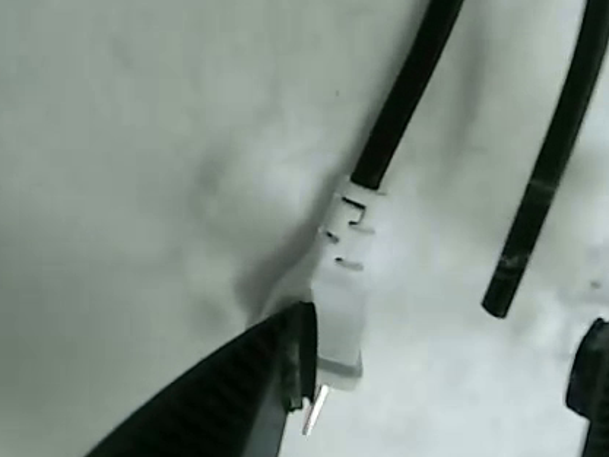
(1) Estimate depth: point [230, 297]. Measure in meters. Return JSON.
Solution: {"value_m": 0.135}
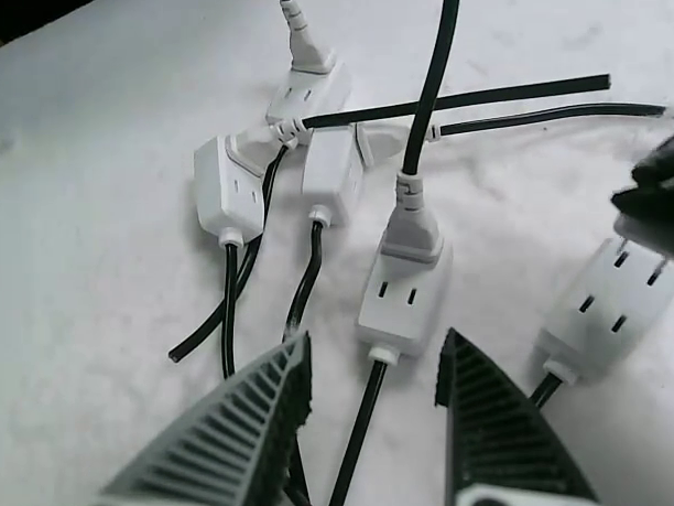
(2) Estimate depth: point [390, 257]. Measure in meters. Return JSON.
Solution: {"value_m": 0.189}
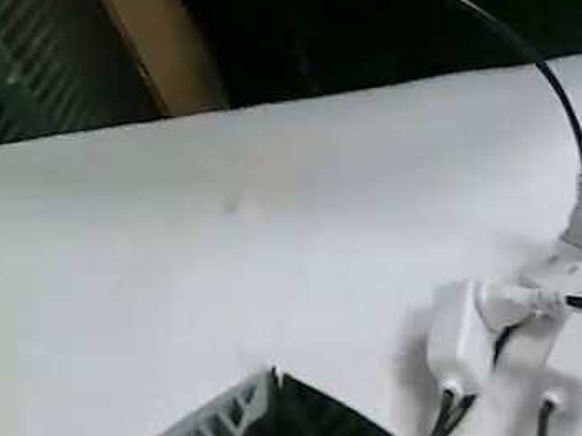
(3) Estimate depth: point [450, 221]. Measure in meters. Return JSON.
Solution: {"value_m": 0.395}
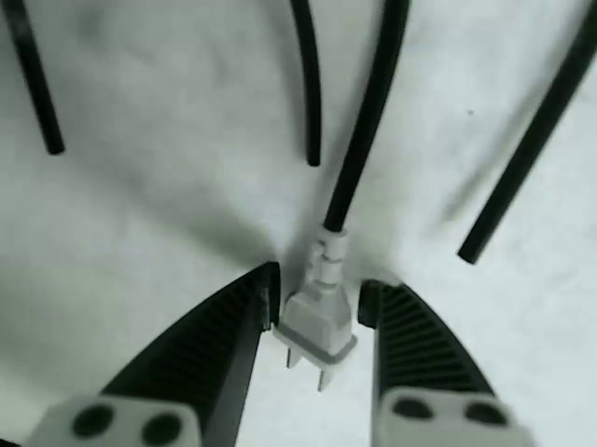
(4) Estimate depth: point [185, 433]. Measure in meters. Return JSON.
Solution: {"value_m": 0.070}
